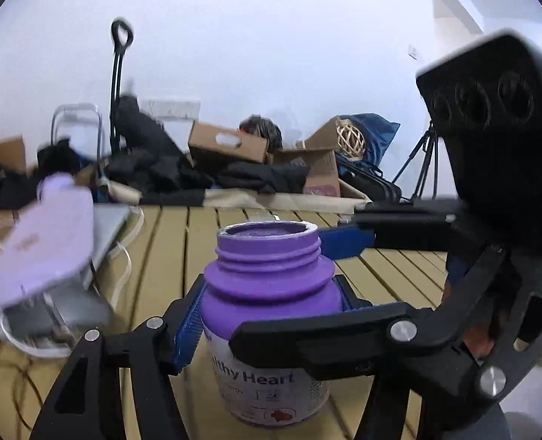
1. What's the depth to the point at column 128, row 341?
That's 0.065 metres.
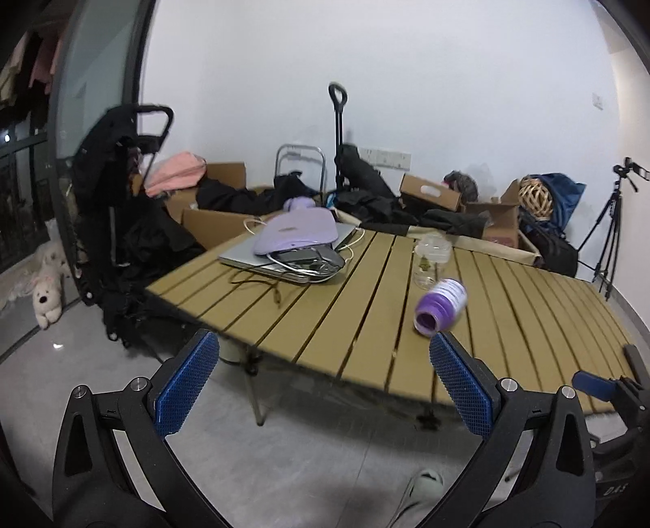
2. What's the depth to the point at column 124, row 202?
That's 0.744 metres.
